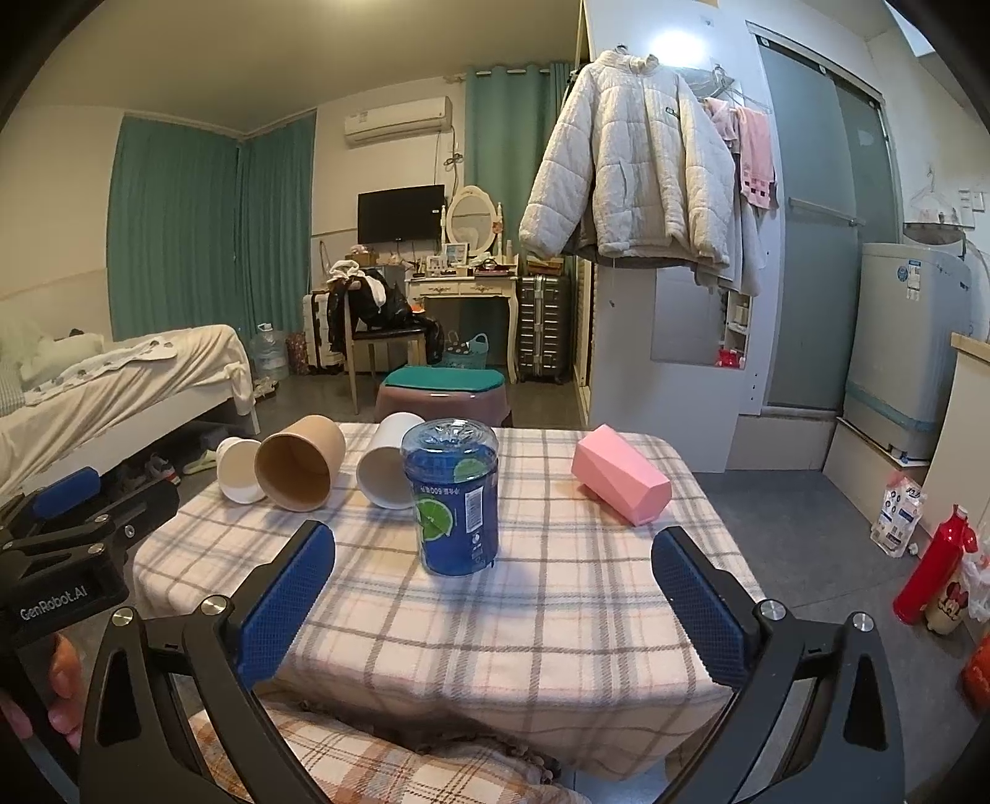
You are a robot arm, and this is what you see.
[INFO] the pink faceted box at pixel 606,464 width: 0.057 m
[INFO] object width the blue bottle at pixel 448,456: 0.060 m
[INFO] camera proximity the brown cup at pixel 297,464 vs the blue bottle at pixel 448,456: the blue bottle
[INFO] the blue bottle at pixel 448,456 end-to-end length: 0.123 m
